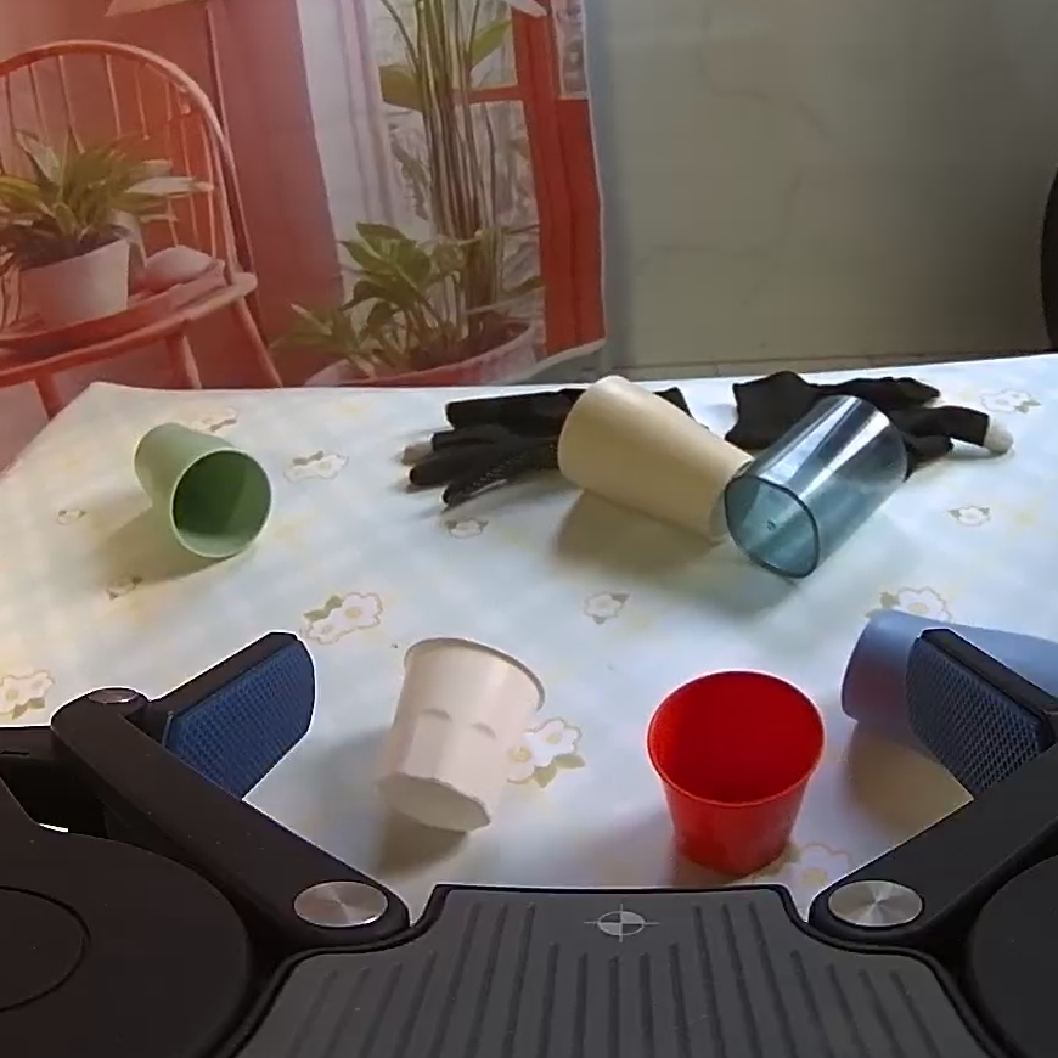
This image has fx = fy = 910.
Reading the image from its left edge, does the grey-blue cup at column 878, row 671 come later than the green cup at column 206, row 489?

yes

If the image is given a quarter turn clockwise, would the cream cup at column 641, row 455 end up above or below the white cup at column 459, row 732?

below

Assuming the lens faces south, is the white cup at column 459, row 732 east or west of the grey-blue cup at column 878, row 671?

east

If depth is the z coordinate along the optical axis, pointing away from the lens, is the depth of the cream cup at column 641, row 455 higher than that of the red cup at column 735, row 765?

yes

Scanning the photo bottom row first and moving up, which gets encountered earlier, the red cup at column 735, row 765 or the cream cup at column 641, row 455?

the red cup

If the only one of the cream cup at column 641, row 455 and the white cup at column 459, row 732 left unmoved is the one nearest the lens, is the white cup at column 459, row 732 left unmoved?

yes

